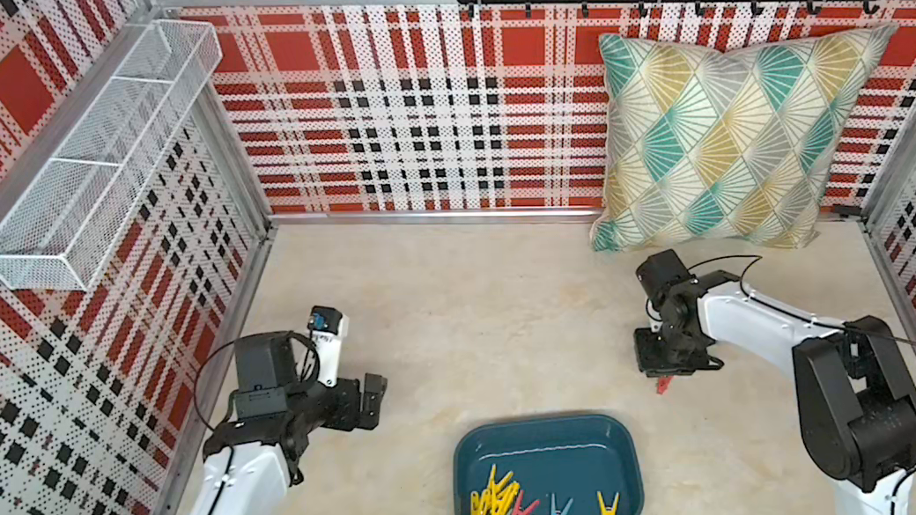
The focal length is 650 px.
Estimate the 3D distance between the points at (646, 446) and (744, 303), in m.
0.34
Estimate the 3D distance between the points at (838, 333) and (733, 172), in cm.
45.0
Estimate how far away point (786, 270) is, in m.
0.78
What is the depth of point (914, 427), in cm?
57.0
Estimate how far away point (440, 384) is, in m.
1.00
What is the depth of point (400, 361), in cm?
104.0
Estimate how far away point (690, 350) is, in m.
0.87
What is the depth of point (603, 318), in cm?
110.7
